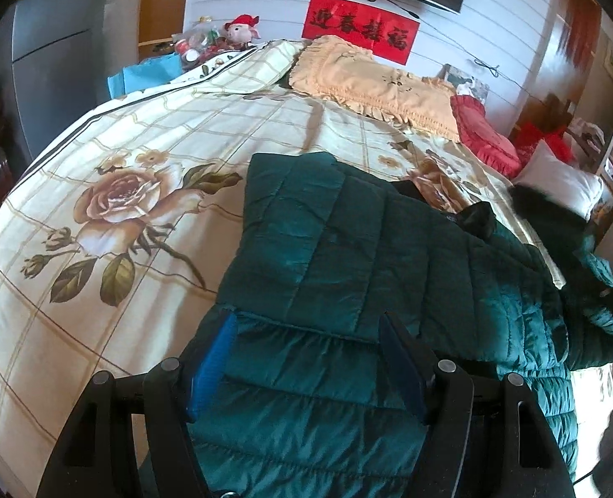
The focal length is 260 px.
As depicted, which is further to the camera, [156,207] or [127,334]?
[156,207]

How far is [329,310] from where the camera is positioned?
0.170m

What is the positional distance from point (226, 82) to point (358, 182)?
707 mm

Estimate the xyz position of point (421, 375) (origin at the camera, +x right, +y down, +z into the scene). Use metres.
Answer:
(0.036, 0.039, 0.067)

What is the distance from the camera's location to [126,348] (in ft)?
0.516

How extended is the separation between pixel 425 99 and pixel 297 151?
2.383 ft

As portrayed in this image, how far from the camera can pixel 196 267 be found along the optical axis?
22.0 centimetres

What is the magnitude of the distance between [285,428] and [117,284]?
0.193 m

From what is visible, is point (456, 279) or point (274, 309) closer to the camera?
point (274, 309)

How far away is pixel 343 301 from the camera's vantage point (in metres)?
0.174

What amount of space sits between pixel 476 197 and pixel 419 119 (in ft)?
1.594

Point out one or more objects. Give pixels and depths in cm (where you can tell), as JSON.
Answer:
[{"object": "red cushion", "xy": [485, 136], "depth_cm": 73.8}, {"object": "red banner", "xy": [360, 32]}, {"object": "peach frilled pillow", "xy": [373, 82], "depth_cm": 76.0}, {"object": "white pillow", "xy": [560, 181]}, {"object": "cream bedspread", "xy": [102, 240], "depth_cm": 21.8}]

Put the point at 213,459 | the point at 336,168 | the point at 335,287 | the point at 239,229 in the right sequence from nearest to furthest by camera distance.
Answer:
1. the point at 213,459
2. the point at 335,287
3. the point at 239,229
4. the point at 336,168

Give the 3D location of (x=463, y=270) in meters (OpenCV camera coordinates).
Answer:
(0.144, 0.019, 0.203)

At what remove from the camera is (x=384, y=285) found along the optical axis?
0.602ft

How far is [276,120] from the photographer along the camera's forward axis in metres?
0.472

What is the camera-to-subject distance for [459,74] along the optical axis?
824 millimetres

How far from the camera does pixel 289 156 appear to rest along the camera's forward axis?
253 mm
